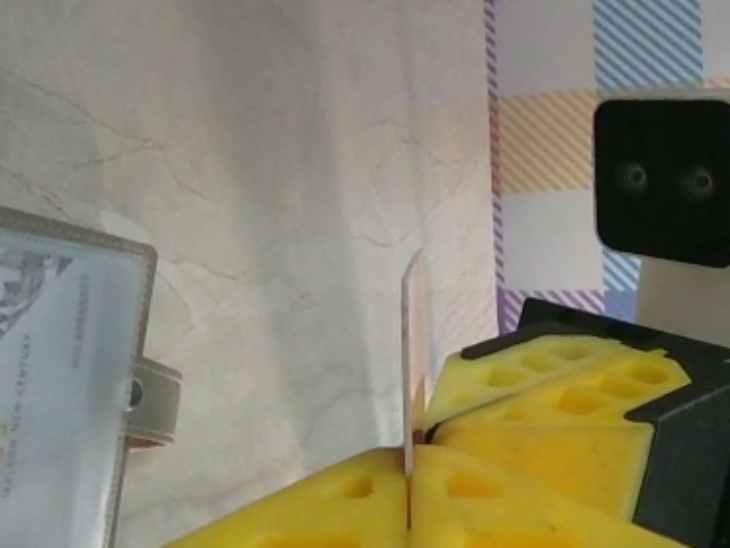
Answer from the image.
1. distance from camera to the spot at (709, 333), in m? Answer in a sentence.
The spot at (709, 333) sits 0.194 metres from the camera.
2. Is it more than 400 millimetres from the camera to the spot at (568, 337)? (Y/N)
N
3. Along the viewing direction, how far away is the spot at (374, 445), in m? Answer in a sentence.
The spot at (374, 445) sits 0.411 metres from the camera.
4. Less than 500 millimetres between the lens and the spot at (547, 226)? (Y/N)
N
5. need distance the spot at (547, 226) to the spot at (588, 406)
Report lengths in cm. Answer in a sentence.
In the real scene, the spot at (547, 226) and the spot at (588, 406) are separated by 55.1 centimetres, point to point.
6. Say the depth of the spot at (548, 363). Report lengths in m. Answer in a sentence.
The z-distance from the camera to the spot at (548, 363) is 0.167 metres.
